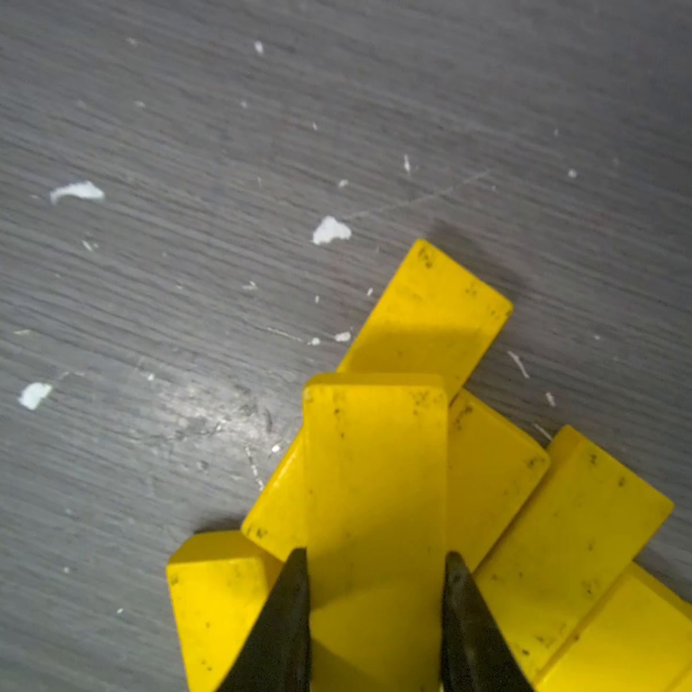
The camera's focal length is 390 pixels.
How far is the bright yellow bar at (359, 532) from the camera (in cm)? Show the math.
Actual span ≈ 2.6 cm
Edges: (308, 532), (444, 533)
Span in the image = √((444 − 308)² + (533 − 532)²) = 136 px
Depth = focal length × actual span / span in the image = 390 × 2.6 / 136 = 7.5 cm
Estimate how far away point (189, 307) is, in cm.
11.1
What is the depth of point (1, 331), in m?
0.116
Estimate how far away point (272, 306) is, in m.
0.110
